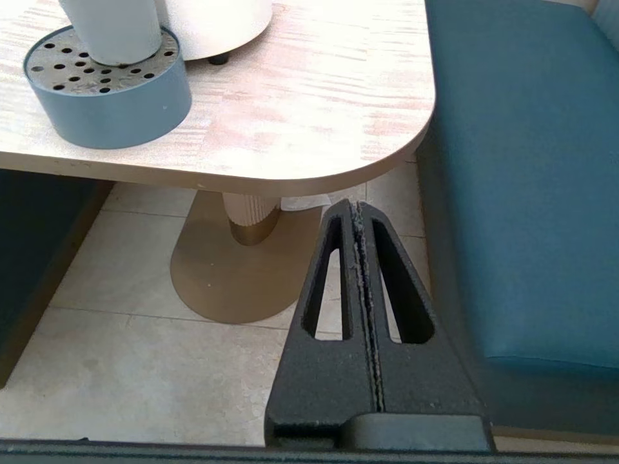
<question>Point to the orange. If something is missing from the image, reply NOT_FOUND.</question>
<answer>NOT_FOUND</answer>
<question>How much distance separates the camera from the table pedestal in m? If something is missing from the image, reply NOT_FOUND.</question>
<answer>about 1.146 m</answer>
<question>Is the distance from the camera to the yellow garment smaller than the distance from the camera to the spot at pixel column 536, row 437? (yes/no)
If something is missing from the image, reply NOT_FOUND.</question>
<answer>NOT_FOUND</answer>
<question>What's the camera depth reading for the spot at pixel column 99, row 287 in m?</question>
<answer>about 1.104 m</answer>
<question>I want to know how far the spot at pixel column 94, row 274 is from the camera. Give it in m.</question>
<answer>about 1.131 m</answer>
